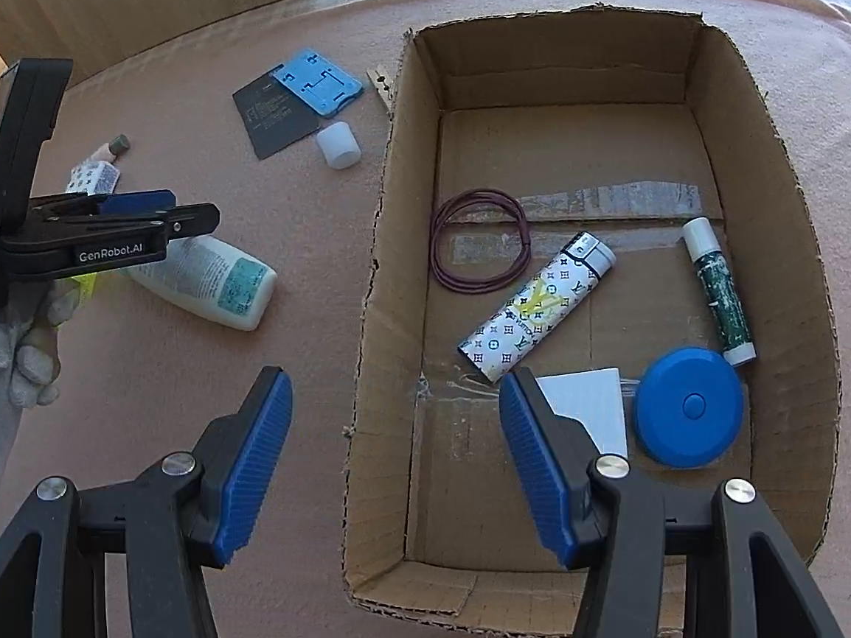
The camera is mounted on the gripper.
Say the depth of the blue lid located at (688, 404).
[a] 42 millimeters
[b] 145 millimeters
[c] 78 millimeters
b
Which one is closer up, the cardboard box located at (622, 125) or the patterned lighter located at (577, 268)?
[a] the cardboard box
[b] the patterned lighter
b
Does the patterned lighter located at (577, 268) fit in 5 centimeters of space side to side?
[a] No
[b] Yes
b
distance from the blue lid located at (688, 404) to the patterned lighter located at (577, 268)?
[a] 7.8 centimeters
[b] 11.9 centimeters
a
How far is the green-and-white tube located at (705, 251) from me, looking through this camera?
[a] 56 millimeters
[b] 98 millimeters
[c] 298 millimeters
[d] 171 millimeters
d
